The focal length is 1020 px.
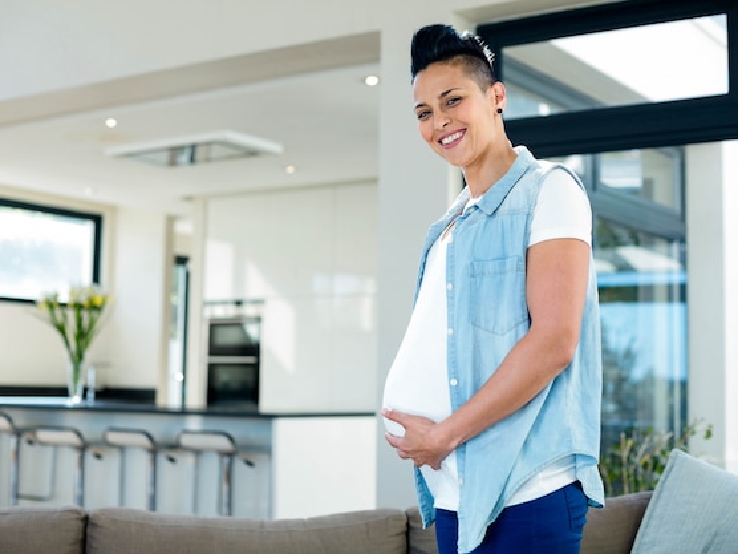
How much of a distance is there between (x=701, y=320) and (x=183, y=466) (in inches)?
126

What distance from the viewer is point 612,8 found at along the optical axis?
3661mm

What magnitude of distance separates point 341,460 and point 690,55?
130 inches

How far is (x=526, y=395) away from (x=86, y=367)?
9.13m

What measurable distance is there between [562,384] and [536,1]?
8.74 ft

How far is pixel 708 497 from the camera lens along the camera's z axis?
2.64m

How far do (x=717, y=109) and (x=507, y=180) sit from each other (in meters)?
2.31

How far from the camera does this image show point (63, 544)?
265 cm

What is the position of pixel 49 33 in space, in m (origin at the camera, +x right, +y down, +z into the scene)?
(-1.59, -1.21, 5.04)

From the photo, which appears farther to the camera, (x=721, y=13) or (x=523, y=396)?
(x=721, y=13)

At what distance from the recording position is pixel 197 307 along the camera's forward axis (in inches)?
354

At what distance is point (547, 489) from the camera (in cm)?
126

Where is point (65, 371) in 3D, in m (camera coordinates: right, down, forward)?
(-2.87, 0.89, 9.56)

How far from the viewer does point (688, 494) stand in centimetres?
266

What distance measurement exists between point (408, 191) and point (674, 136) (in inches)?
39.4

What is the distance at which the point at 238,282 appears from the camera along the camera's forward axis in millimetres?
8789

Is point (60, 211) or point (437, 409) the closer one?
point (437, 409)

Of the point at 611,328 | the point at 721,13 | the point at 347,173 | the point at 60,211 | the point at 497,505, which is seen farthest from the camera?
the point at 60,211

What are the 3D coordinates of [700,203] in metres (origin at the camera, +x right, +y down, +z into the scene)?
(1.38, -0.30, 4.25)

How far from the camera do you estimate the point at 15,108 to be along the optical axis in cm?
543

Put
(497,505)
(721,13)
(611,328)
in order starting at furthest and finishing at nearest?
(611,328) → (721,13) → (497,505)

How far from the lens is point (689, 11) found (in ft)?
11.5

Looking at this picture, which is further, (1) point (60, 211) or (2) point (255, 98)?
(1) point (60, 211)
